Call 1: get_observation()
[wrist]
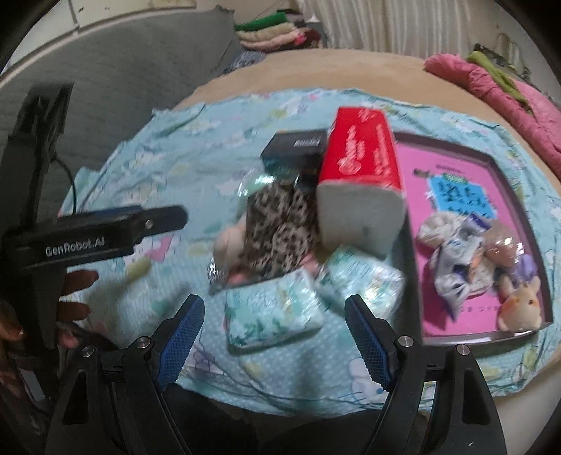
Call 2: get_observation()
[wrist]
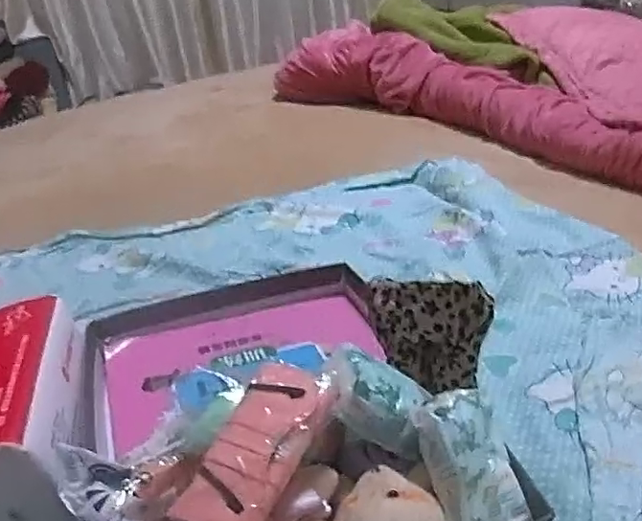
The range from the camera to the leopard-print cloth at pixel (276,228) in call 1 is 0.183m.
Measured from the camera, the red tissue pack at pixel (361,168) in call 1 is 0.159m away.
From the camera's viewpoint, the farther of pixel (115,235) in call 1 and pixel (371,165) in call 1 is pixel (371,165) in call 1.
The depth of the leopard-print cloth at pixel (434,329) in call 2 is 0.330m.
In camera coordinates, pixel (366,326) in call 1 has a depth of 0.085m.
